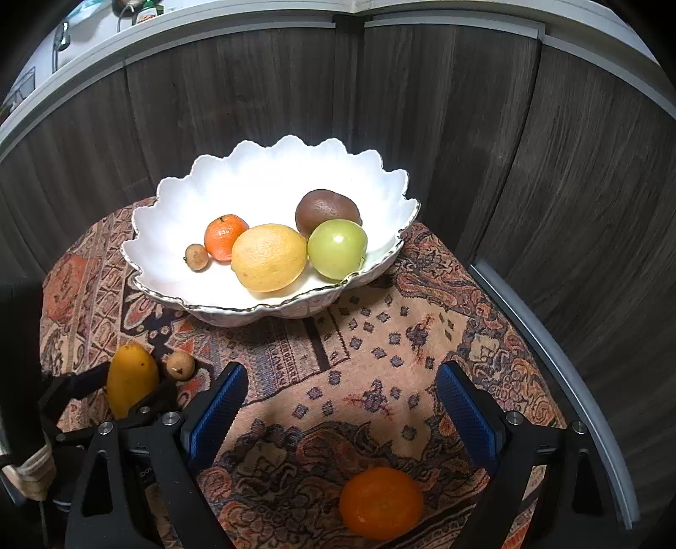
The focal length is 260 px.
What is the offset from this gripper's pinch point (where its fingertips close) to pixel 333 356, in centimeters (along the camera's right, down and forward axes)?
(-0.7, 1.2, 5.9)

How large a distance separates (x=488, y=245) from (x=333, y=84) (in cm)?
43.4

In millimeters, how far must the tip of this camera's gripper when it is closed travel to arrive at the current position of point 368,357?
63

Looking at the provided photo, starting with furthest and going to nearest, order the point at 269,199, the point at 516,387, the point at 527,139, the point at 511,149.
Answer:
the point at 269,199
the point at 511,149
the point at 527,139
the point at 516,387

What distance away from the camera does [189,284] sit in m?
0.21

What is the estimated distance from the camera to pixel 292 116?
43.4cm

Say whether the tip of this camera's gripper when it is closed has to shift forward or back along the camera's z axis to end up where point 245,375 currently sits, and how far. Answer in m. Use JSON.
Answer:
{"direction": "back", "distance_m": 0.022}

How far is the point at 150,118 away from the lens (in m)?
0.29

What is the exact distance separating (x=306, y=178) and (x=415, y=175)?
0.19 meters

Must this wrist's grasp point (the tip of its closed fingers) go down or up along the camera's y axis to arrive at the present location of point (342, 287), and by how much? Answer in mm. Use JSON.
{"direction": "up", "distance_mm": 38}

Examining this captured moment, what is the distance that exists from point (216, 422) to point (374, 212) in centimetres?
23.7

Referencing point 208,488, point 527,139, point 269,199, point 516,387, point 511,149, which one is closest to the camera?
point 208,488

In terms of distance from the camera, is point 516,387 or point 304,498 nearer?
point 304,498

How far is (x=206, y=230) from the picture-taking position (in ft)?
0.73

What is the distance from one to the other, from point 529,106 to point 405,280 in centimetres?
24.2

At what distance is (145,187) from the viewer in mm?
385

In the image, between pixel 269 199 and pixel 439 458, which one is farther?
pixel 269 199

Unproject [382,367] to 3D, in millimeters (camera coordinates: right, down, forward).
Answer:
(30, 56, 183)

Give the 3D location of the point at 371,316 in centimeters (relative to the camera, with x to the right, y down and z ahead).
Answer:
(2.5, 2.1, 21.3)

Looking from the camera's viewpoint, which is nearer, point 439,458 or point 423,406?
point 439,458

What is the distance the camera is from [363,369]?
18.1 centimetres

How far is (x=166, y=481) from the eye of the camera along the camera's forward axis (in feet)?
0.14

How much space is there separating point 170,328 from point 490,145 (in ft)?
1.30

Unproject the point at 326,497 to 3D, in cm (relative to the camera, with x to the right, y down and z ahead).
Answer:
(-0.9, 12.7, 12.3)

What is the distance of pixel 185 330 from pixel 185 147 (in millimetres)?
392

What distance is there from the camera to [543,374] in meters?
0.26

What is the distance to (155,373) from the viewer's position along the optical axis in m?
0.15
